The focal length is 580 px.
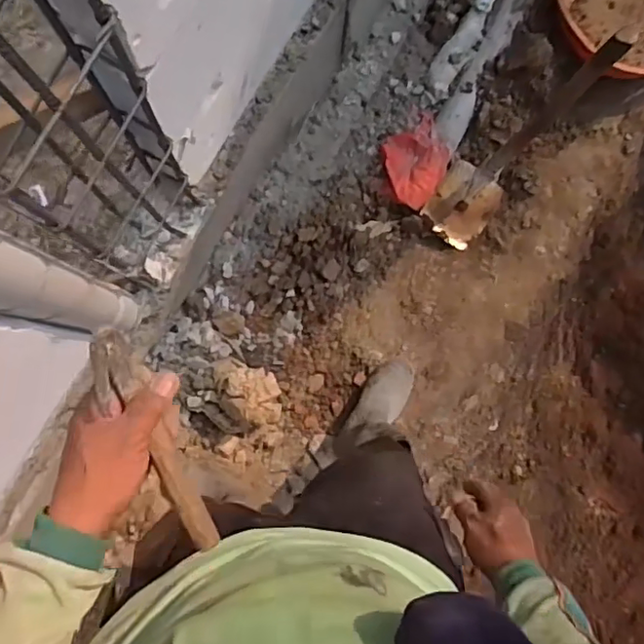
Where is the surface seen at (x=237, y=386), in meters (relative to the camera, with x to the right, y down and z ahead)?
(-0.171, 0.130, 1.177)

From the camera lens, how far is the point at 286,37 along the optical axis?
3.454 ft

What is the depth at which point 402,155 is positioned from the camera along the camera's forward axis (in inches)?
55.86

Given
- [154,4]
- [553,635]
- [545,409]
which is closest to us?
[553,635]

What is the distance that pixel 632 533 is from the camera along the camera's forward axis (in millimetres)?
1738

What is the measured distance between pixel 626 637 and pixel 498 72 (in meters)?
1.68

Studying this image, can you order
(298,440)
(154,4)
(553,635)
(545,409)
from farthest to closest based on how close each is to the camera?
(545,409), (298,440), (154,4), (553,635)

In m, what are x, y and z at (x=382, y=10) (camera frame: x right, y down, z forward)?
(0.143, -0.735, 1.339)

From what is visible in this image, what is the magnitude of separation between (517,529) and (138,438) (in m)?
0.42

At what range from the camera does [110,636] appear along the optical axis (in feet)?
1.62

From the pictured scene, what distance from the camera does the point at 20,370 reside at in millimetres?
873

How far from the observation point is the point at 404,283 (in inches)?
53.72

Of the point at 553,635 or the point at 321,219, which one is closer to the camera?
the point at 553,635

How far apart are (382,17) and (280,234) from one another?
0.57 m

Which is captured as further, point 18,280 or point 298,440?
point 298,440

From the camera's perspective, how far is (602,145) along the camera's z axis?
4.643 ft

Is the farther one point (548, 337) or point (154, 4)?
point (548, 337)

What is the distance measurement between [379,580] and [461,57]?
4.524 feet

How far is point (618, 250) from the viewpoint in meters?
1.73

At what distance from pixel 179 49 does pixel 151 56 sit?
7.6cm

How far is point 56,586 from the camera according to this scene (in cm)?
39.1

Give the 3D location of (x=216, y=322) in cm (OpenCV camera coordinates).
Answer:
(-23.6, 0.2, 130.1)

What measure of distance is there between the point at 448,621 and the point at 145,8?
602 mm
